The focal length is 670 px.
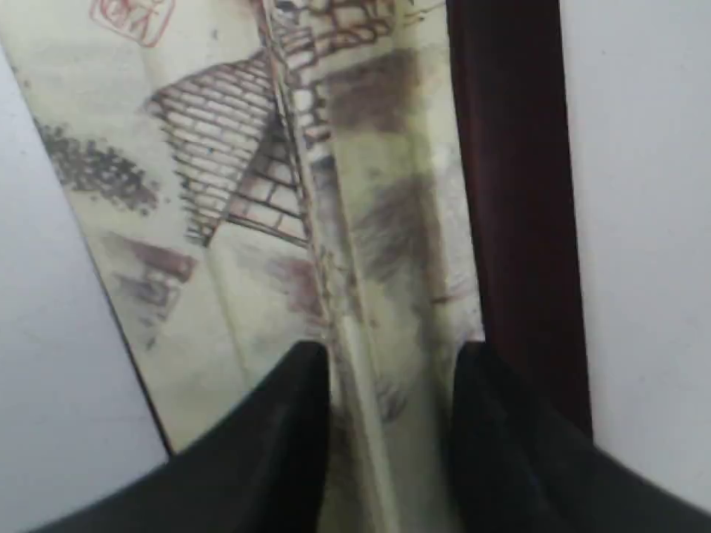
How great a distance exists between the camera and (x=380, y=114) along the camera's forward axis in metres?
0.12

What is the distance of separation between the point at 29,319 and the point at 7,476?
2.8cm

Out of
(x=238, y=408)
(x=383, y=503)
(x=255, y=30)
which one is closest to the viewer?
(x=238, y=408)

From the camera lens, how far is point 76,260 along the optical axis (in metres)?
0.13

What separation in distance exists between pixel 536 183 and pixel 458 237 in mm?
25

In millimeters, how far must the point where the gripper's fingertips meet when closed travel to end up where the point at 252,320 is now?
31

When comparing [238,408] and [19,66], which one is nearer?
[238,408]

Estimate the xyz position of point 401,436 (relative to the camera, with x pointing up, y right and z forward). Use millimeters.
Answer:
(-30, 8, 121)

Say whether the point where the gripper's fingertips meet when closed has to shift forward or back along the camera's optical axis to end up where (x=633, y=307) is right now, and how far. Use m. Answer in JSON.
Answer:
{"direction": "forward", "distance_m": 0.021}

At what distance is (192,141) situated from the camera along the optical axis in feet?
0.45

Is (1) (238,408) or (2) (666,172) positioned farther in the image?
(2) (666,172)

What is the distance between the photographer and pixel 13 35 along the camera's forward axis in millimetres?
138

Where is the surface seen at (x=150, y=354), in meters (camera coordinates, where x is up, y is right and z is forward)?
(-0.016, -0.038, 0.131)

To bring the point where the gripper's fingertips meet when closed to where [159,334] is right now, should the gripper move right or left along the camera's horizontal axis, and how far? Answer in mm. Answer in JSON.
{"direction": "left", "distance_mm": 44}

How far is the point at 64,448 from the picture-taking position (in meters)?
0.13

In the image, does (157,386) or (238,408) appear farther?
(157,386)

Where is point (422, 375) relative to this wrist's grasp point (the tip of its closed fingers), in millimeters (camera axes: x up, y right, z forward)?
(2, 6, 3)

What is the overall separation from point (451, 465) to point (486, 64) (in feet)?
0.28

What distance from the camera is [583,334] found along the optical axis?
0.459 feet

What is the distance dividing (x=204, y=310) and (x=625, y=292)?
0.09 m

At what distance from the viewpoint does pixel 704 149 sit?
154 millimetres

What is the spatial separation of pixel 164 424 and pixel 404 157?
67 mm

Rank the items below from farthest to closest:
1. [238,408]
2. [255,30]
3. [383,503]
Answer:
[255,30]
[383,503]
[238,408]

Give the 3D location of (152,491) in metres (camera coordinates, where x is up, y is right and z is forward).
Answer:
(-0.023, -0.020, 0.071)

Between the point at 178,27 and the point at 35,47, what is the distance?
2.8cm

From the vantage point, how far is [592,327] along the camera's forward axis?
14.0 centimetres

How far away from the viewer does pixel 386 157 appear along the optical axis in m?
0.12
